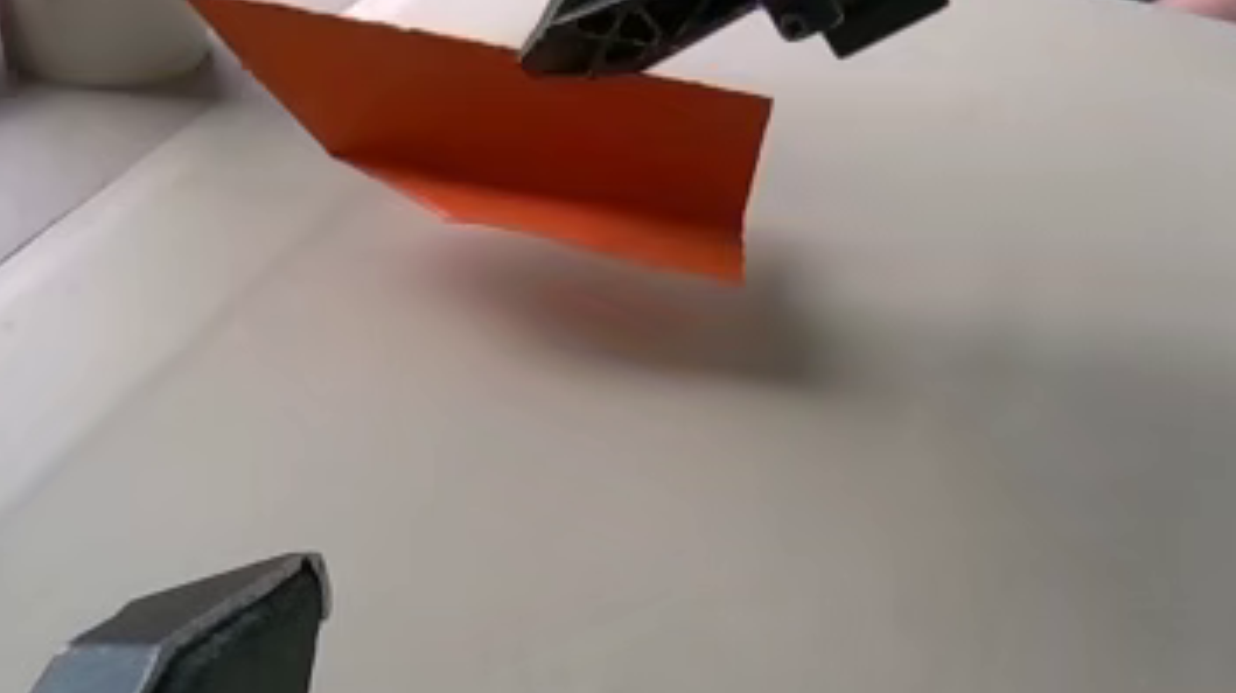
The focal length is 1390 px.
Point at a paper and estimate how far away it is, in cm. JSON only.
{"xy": [632, 166], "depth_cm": 36.6}
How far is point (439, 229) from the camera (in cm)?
39.4
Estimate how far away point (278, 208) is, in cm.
39.4
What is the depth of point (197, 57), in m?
0.45
